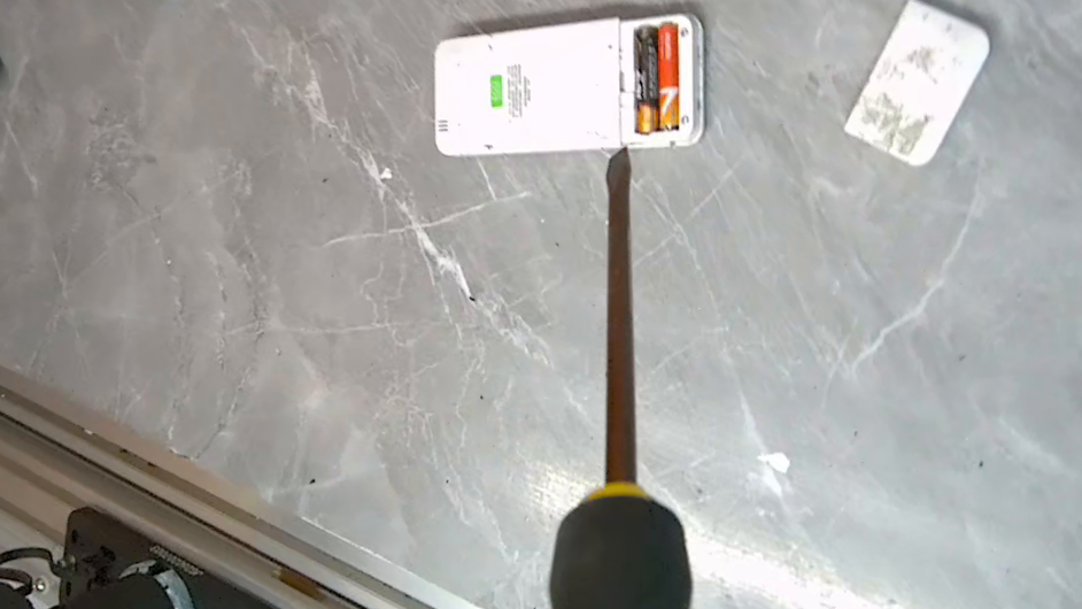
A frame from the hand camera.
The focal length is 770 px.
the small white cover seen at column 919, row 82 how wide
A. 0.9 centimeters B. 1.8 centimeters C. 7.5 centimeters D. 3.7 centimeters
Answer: D. 3.7 centimeters
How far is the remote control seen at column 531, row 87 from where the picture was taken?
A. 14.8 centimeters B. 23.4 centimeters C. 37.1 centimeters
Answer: C. 37.1 centimeters
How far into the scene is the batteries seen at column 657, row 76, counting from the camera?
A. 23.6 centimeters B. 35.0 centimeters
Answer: B. 35.0 centimeters
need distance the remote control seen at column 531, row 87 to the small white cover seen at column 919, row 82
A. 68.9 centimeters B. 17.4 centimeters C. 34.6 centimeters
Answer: B. 17.4 centimeters
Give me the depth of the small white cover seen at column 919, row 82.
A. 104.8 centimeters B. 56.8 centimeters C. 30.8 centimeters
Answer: C. 30.8 centimeters
